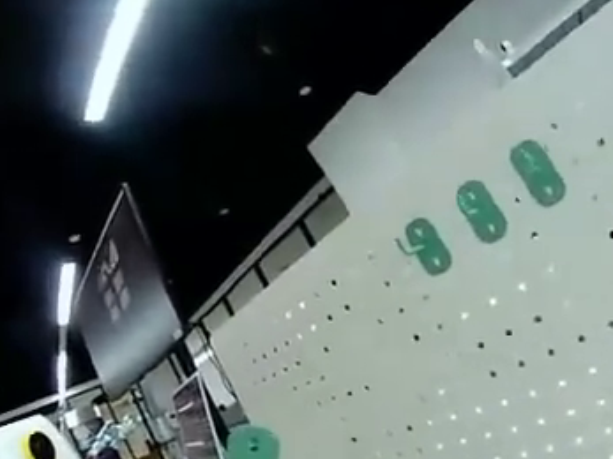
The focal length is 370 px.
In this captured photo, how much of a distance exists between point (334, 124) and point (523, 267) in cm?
306.5

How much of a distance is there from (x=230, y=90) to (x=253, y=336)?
7.626 ft

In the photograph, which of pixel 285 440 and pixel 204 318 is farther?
pixel 204 318

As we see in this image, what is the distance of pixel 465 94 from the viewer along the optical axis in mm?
2494

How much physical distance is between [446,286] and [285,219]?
159.02 inches

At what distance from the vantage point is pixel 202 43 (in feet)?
6.585

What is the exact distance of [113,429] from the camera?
3674mm

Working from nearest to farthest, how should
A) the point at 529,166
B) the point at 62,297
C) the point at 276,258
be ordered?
the point at 529,166
the point at 62,297
the point at 276,258

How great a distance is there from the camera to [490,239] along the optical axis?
0.797 ft

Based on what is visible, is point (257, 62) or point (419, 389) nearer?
point (419, 389)

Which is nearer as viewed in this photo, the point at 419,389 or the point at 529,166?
the point at 529,166

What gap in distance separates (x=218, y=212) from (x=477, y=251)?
3510 millimetres

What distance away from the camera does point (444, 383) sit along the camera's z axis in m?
0.277

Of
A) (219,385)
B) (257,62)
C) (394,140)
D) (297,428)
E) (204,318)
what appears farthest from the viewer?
(204,318)

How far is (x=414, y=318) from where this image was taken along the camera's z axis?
11.52 inches

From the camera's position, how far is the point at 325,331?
360 mm

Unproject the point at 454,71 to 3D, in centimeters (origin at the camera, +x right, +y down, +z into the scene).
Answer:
(113.6, -123.4, 251.1)

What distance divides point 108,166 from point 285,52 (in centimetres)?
144.8

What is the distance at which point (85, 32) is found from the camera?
1.484 metres

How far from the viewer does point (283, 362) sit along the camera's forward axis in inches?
16.20

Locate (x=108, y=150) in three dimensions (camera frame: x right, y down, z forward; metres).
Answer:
(-1.317, -0.595, 2.279)

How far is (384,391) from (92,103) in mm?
1968

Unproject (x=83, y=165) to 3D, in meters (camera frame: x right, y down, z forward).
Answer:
(-1.448, -0.496, 2.164)
